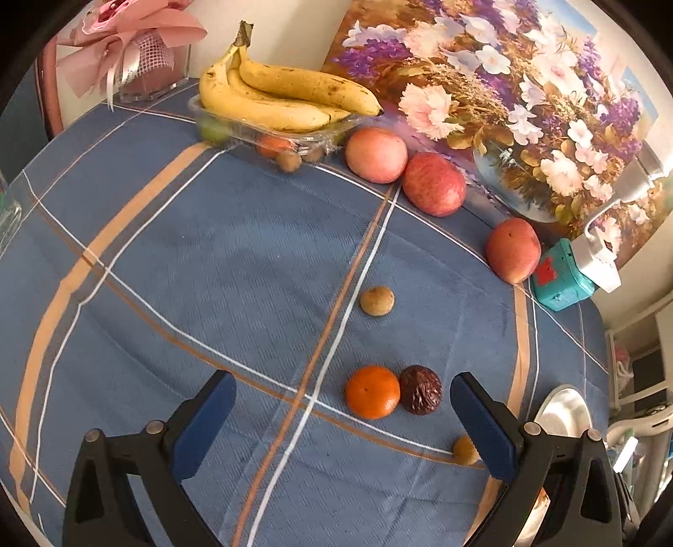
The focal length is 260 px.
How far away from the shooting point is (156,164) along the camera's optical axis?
8.15 inches

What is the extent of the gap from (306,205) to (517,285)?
28.2cm

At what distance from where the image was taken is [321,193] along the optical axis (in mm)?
247

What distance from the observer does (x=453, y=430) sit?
0.184 metres

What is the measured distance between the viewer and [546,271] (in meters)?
0.287

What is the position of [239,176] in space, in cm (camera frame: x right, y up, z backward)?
(-10.3, 12.1, -22.8)

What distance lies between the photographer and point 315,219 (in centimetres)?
23.0

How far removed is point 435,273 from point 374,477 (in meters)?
0.192

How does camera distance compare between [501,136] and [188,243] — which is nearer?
[188,243]

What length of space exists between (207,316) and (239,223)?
8.7cm

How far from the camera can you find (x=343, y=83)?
0.193 meters

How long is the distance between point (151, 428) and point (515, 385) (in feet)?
0.973

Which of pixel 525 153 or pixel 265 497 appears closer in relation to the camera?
pixel 265 497

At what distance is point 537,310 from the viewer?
0.283 meters

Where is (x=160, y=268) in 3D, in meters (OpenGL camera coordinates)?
(-0.143, 0.022, -0.169)

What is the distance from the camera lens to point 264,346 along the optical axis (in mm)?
172

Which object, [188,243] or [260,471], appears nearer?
[260,471]
